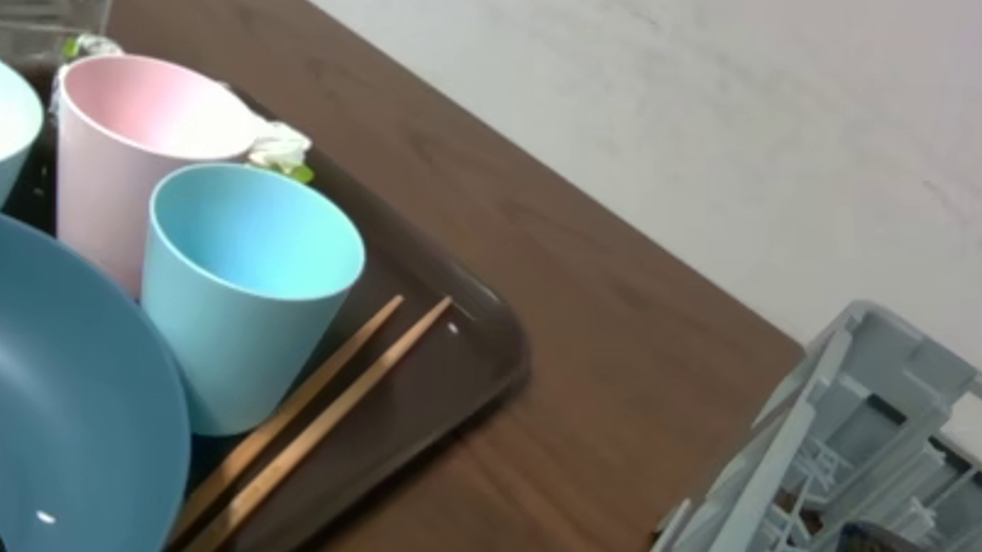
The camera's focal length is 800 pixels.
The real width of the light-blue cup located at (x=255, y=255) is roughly 6.6 centimetres.
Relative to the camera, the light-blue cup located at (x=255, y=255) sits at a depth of 31.4 centimetres.
